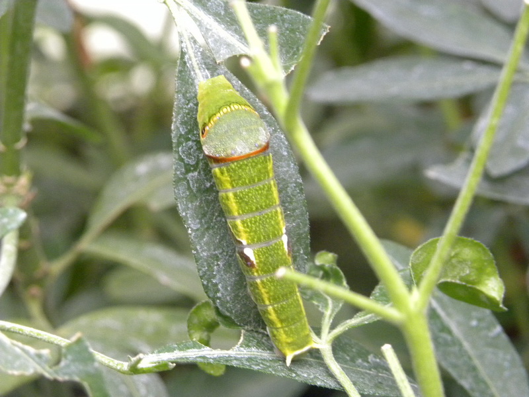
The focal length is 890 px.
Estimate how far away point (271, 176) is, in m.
0.138
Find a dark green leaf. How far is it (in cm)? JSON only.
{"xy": [208, 204], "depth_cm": 13.9}
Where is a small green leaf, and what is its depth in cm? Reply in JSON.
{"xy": [403, 80], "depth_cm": 21.2}
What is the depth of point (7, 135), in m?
0.168
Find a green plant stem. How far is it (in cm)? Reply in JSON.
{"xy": [342, 294], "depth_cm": 10.9}
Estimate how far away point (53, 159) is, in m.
0.291
